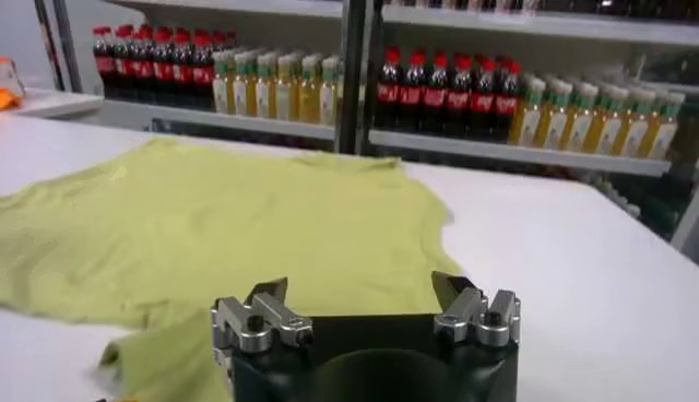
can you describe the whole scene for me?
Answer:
a yellow-green shirt is spread out on a white table, with part of it bunched up near the front. behind the table are shelves lined with dark bottles with red caps and bottles of yellowish liquid. a black and silver gripper is at the bottom of the view.
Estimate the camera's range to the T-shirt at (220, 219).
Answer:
Around 440 mm
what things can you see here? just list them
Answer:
yellow-green shirt, white table, shelves, dark bottles with red caps and labels, yellowish bottles, gripper
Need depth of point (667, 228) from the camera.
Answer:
Around 1039 mm
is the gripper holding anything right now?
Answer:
no, its jaws are open and there's nothing between them.
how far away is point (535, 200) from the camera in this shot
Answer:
Around 570 mm
